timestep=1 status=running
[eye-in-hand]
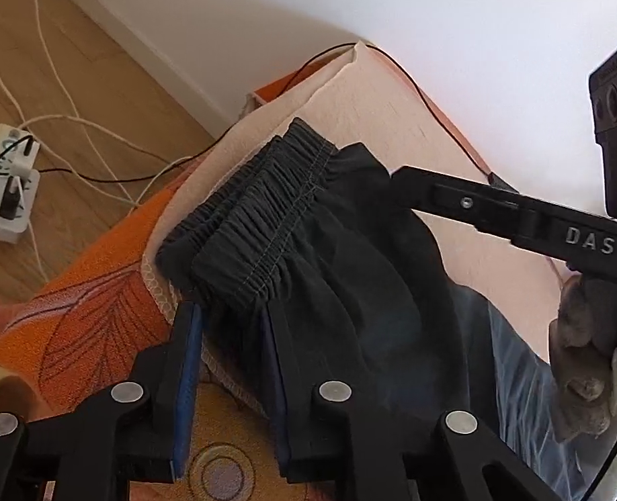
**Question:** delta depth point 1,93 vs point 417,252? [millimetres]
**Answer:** Point 1,93 sits 282 millimetres further back.

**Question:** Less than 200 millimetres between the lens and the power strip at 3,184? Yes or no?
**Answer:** No

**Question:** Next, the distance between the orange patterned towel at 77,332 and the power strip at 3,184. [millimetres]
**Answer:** Around 387 millimetres.

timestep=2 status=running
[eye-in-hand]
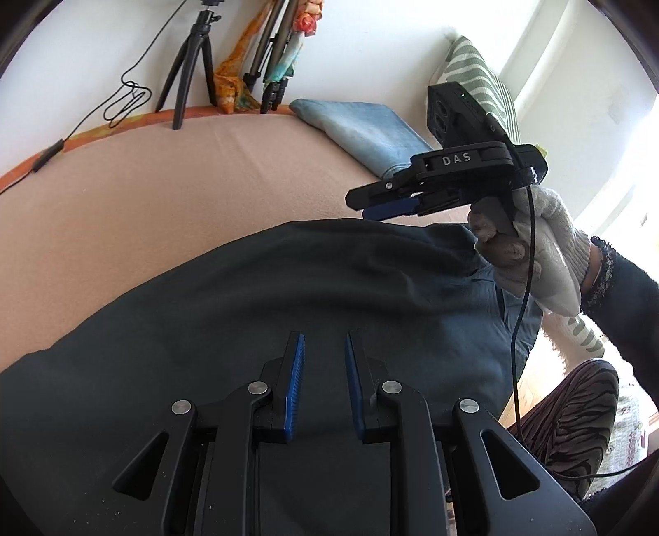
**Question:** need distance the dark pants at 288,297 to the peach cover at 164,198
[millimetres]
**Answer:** Looks like 169 millimetres.

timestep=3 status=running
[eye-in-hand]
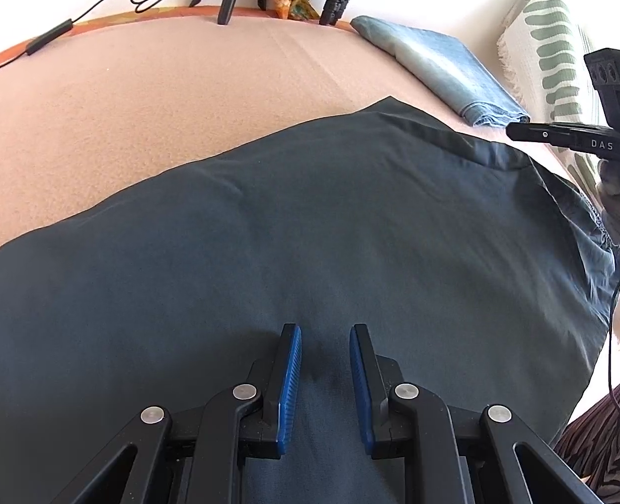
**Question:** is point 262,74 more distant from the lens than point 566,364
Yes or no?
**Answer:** Yes

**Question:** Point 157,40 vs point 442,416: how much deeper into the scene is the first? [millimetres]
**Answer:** I'd say 178 millimetres.

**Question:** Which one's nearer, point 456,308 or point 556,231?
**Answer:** Point 456,308 is closest.

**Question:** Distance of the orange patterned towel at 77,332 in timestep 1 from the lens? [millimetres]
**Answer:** About 113 millimetres.

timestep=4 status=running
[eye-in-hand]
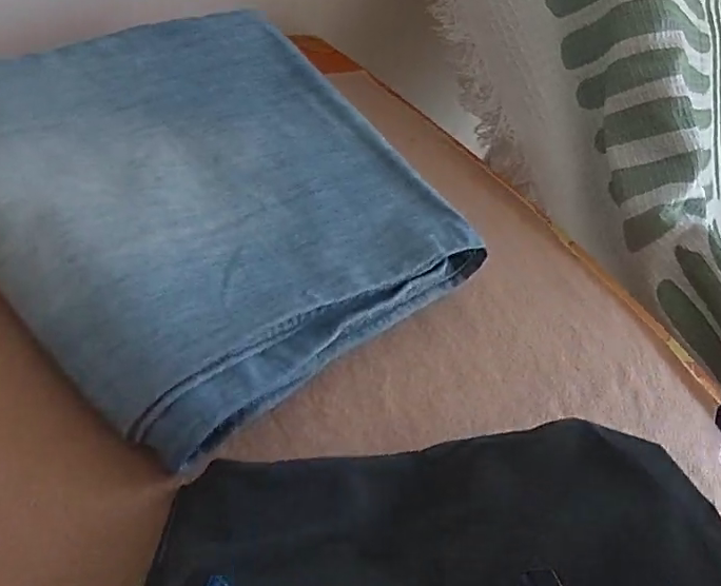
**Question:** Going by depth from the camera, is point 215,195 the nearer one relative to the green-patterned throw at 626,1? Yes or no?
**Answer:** Yes

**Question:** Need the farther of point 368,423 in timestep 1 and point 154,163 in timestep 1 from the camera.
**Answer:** Point 154,163 in timestep 1 lies farther out.

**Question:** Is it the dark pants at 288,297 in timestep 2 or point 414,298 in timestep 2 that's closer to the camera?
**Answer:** Pretty sure it's the dark pants at 288,297 in timestep 2.

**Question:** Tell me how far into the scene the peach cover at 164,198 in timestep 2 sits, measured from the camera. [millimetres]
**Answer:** Approximately 214 millimetres.

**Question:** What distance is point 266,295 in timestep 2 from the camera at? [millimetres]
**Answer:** 182 millimetres or so.

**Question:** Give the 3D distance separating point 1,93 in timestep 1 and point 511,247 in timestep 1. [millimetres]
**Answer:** I'd say 789 millimetres.

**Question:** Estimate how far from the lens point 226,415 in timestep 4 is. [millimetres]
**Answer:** The camera is 234 millimetres from point 226,415 in timestep 4.

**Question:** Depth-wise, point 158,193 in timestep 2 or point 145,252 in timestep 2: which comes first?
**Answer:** Point 145,252 in timestep 2 is nearer.

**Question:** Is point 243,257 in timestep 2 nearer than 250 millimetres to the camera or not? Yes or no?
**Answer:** Yes

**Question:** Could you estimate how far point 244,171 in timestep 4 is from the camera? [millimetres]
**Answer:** That's 337 millimetres.

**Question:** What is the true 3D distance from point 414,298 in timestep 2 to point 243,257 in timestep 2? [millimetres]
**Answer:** Close to 152 millimetres.

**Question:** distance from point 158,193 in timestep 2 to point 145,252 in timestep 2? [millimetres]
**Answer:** Straight line: 79 millimetres.

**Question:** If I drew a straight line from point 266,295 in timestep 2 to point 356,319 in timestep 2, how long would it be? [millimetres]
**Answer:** approx 74 millimetres

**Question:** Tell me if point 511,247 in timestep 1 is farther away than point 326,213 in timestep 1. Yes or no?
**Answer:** Yes

